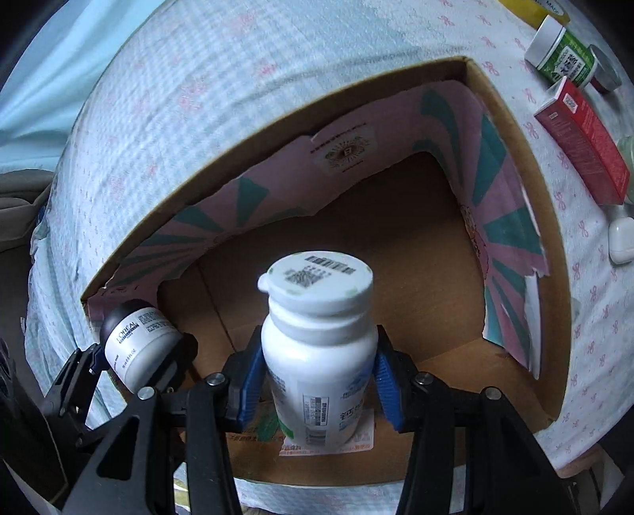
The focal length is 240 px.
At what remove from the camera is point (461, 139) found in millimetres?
84

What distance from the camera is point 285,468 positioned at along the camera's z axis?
0.113 meters

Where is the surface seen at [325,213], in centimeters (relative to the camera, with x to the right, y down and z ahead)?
(0.5, -3.9, 16.1)

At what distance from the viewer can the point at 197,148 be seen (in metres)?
0.182

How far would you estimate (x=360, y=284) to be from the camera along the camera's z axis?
78 mm

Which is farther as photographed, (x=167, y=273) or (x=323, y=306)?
(x=167, y=273)

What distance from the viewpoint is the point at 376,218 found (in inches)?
5.98

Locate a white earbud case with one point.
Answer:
(620, 240)

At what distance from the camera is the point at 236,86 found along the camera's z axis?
16.0cm

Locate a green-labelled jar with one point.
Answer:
[563,56]

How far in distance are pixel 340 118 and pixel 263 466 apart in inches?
7.53

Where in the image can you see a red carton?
(583, 143)

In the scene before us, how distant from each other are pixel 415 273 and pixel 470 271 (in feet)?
0.130

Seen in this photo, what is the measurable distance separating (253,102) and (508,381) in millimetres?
264

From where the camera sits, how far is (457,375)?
0.121m

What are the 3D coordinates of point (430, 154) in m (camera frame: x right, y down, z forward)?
(0.073, -0.076, 0.133)

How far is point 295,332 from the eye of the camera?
0.078m

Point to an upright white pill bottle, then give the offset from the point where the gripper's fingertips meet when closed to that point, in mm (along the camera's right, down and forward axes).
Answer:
[317,357], offset (-1, -8, -52)

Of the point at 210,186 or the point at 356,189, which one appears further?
the point at 356,189

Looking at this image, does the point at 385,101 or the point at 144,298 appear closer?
the point at 385,101
